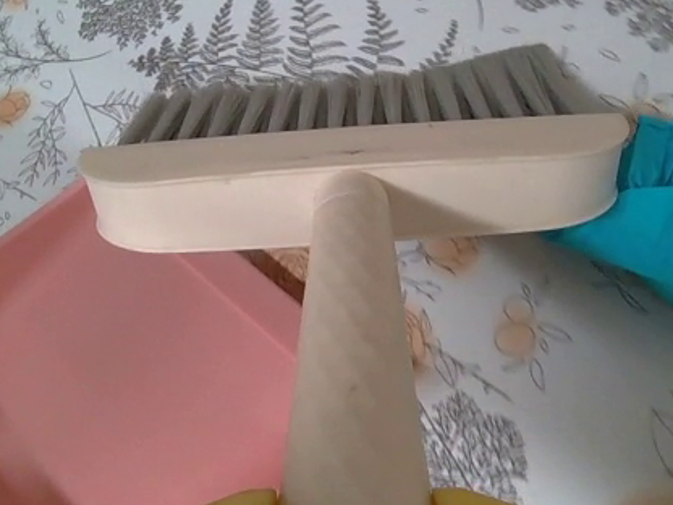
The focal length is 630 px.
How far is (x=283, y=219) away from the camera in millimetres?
175

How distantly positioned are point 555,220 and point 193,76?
17.6 cm

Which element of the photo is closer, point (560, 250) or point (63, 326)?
point (560, 250)

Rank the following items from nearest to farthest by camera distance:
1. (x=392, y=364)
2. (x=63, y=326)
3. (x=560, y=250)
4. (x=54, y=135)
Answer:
(x=392, y=364)
(x=560, y=250)
(x=63, y=326)
(x=54, y=135)

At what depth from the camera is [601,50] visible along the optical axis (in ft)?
0.764

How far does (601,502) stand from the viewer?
0.180 metres

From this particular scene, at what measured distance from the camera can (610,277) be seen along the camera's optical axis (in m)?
0.203

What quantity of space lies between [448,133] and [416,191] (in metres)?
0.020

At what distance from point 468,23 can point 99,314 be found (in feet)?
0.592

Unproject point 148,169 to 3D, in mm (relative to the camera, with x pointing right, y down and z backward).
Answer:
(-52, -23, -175)

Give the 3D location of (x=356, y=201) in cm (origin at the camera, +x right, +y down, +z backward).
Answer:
(0.5, -1.2, -15.7)

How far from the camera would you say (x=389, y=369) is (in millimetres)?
108

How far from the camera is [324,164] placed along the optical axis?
169mm

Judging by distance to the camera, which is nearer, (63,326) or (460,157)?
(460,157)

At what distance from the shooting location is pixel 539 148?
0.169 m

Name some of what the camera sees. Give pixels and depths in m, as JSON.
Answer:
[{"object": "pink dustpan", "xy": [65, 426], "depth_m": 0.214}, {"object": "brush", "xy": [358, 173], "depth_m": 0.168}, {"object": "tabletop", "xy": [602, 426], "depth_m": 0.187}]

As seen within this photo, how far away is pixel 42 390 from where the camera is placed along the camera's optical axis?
221mm

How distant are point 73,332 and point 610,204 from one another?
18.5cm
